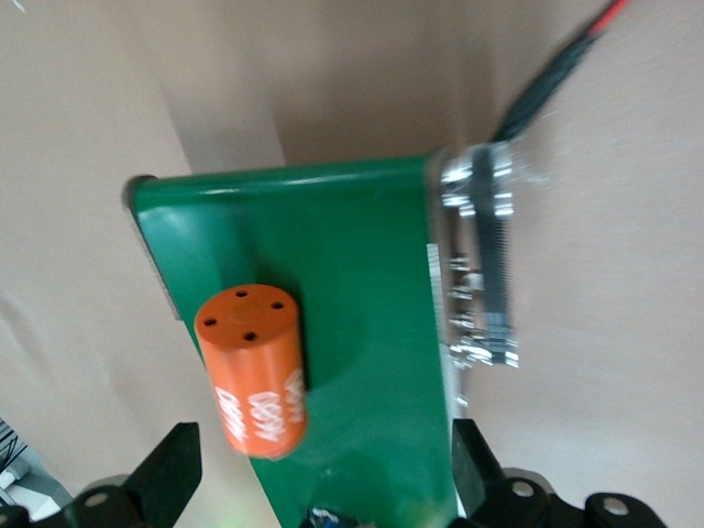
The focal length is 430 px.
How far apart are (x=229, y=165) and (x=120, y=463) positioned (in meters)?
0.546

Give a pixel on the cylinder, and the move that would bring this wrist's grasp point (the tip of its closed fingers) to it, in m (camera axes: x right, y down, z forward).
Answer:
(255, 369), offset (-0.032, -0.019, 0.017)

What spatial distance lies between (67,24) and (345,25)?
17.6 centimetres

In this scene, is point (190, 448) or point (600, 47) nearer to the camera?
point (190, 448)

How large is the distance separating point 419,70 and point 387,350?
0.131m

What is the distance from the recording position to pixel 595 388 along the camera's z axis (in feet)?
0.832

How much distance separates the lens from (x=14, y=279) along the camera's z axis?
433 mm

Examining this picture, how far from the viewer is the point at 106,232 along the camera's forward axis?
34.0 centimetres

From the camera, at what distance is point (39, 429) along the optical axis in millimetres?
652

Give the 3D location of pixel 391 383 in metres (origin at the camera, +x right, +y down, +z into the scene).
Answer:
(0.018, 0.057, 0.211)

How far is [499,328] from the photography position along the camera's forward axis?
20.1 cm

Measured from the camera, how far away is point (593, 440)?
275mm

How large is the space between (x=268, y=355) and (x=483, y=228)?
0.102 metres

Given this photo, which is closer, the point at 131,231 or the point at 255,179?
the point at 255,179

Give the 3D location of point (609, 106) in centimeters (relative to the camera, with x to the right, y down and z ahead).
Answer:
(10.7, -6.8, 17.7)

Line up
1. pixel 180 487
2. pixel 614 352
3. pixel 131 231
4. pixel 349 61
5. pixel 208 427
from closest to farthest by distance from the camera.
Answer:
1. pixel 180 487
2. pixel 349 61
3. pixel 614 352
4. pixel 131 231
5. pixel 208 427

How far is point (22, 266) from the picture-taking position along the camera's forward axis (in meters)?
0.413

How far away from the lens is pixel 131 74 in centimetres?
25.2
